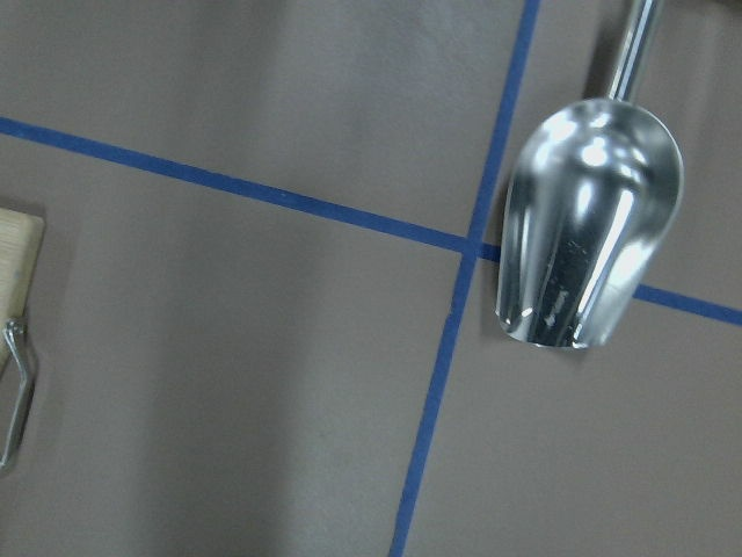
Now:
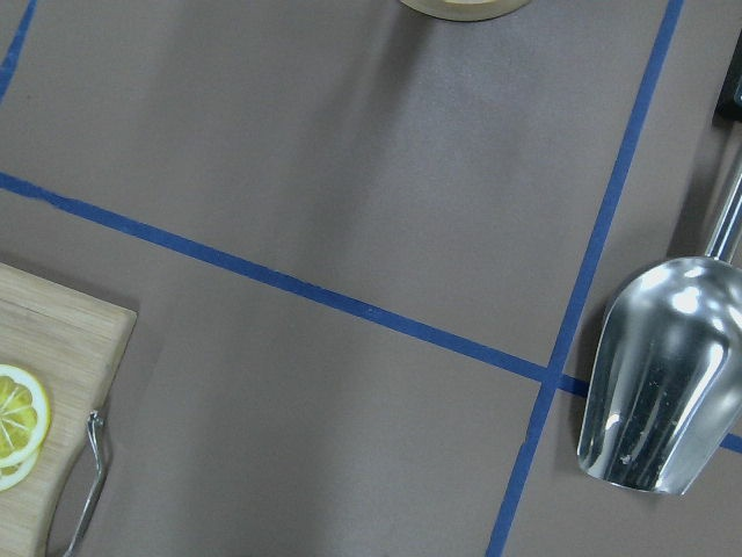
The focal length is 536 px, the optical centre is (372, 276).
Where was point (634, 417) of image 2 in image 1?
[553, 276]
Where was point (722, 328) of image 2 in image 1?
[630, 174]
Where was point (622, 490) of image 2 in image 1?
[546, 350]
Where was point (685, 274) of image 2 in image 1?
[591, 124]
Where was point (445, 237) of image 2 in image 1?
[354, 114]
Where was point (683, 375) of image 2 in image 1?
[595, 228]
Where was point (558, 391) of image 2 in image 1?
[479, 260]
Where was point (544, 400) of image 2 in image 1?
[466, 271]
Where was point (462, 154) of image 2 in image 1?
[363, 27]
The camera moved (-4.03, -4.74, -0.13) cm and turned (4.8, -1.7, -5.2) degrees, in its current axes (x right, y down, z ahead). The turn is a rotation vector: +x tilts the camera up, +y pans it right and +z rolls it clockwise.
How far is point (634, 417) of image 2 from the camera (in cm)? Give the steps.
Same point in image 1: (553, 276)
Lens distortion: small
With the camera's turn undone = (553, 276) rotated by (-4.8, 1.7, 5.2) degrees = (569, 339)
Disparity in y = 339 − 417 = -78 px
Pixels from centre = 339 − 276 = 63 px
Depth = (focal length × move down − pixels from centre × move ahead) ÷ disparity = (536 × (-4.74) − 63 × (-0.13)) ÷ (-78) = (-2540.64 − (-8.19)) ÷ (-78) = -2532.45 ÷ (-78) = 32.5 cm
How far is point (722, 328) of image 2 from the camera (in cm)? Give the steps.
Same point in image 1: (630, 174)
Lens distortion: small
With the camera's turn undone = (630, 174) rotated by (-4.8, 1.7, 5.2) degrees = (653, 243)
Disparity in y = 243 − 328 = -85 px
Pixels from centre = 243 − 276 = -33 px
Depth = (focal length × move down − pixels from centre × move ahead) ÷ disparity = (536 × (-4.74) − (-33) × (-0.13)) ÷ (-85) = (-2540.64 − 4.29) ÷ (-85) = -2544.93 ÷ (-85) = 29.9 cm
